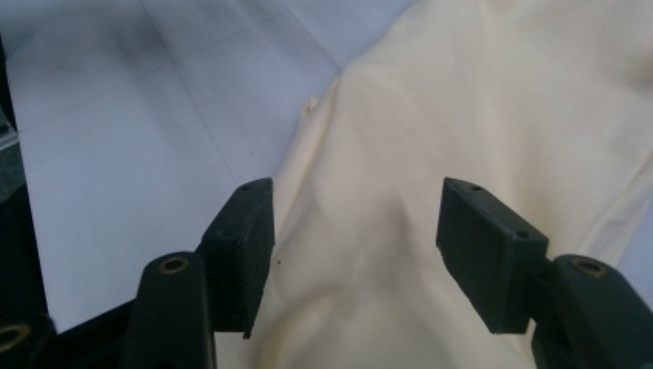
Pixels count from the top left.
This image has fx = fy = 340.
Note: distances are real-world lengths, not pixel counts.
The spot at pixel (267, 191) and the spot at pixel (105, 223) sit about 13.7 centimetres from each other.
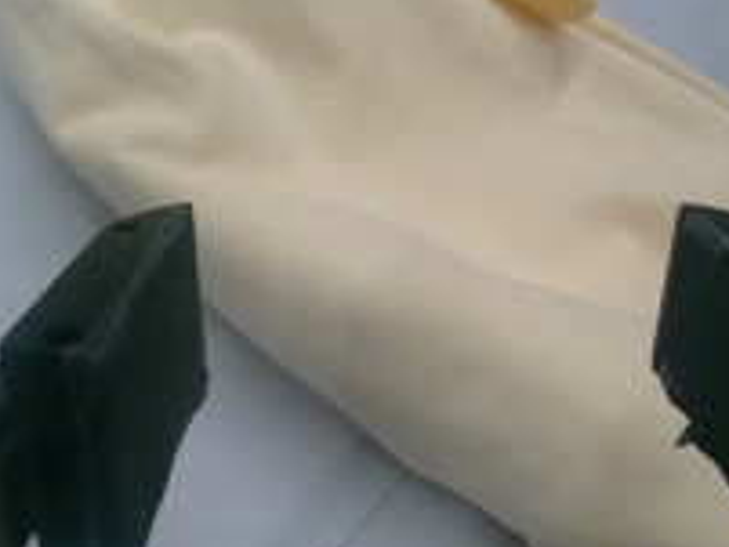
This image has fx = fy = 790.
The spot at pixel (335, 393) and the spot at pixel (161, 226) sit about 7.6 centimetres from each other.
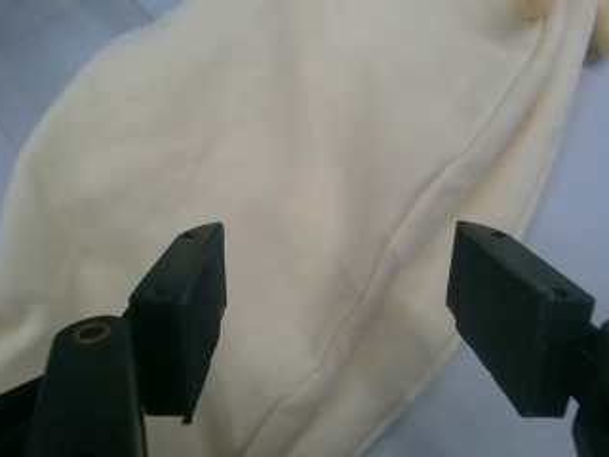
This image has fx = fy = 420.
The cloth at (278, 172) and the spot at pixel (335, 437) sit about 9.3 centimetres from each other.
